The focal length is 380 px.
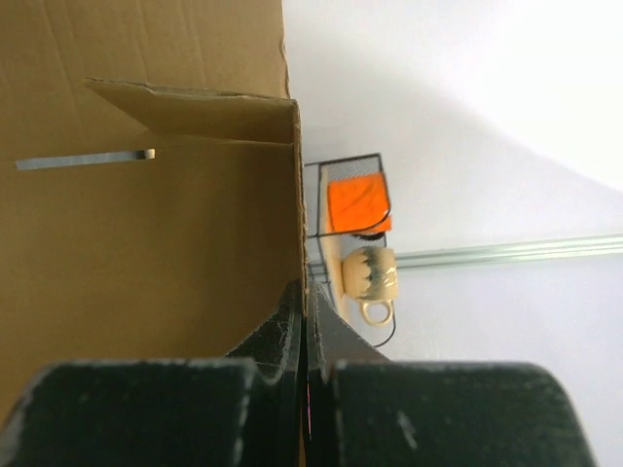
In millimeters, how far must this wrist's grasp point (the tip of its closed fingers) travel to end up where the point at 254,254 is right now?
27

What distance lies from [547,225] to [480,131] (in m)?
0.28

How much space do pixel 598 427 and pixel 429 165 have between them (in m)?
0.49

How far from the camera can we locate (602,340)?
666 millimetres

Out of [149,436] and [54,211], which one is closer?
[149,436]

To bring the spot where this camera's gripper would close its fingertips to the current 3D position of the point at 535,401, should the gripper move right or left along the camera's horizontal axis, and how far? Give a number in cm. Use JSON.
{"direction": "right", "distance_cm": 2.1}

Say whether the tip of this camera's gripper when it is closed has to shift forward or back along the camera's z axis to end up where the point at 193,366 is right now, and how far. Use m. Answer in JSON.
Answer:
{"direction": "back", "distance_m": 0.115}

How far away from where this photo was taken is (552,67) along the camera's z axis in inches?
21.10

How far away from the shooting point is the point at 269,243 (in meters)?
0.16

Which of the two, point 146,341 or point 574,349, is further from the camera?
point 574,349

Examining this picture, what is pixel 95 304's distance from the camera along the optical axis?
15.1 cm

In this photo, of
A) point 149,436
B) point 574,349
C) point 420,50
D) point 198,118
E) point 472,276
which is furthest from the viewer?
point 472,276

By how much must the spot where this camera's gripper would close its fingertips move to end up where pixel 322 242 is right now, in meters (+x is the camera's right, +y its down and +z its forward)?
(0.018, -0.010, 0.338)

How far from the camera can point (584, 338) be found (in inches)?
26.50

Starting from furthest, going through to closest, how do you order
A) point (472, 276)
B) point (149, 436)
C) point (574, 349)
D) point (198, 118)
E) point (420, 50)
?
point (472, 276)
point (574, 349)
point (420, 50)
point (198, 118)
point (149, 436)

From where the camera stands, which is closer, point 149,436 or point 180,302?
point 149,436

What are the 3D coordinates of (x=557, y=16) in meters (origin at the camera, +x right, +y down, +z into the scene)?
(0.322, -0.284, 0.490)

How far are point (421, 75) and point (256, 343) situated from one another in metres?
0.57

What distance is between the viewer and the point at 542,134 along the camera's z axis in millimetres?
611

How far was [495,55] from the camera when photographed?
53.0 cm

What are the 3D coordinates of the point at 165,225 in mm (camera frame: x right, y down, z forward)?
(-60, -4, 158)

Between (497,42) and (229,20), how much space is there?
0.50 meters

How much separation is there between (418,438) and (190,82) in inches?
6.20

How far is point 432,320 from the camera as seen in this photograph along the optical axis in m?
0.74

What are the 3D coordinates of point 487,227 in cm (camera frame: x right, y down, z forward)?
(35.9, -1.5, 76.6)

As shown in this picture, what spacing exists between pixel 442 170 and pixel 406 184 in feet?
0.22

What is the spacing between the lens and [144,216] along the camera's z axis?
15.7 centimetres
